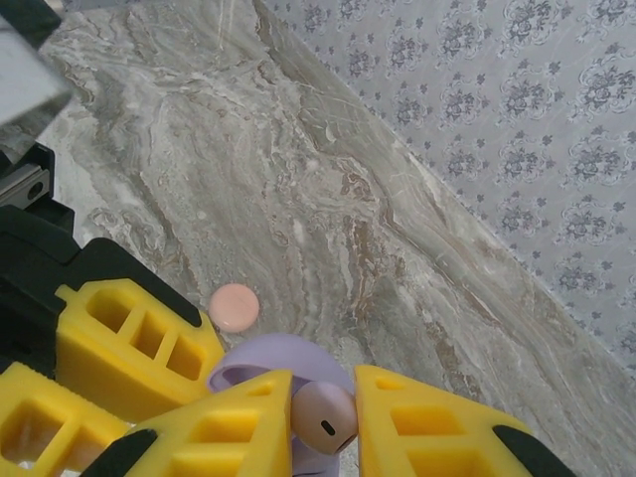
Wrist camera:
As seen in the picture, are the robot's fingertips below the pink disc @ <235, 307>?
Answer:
Yes
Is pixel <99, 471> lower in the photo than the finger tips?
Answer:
Yes
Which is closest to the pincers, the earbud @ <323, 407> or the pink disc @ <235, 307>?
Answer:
The earbud
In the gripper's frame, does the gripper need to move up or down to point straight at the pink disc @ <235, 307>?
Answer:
Down
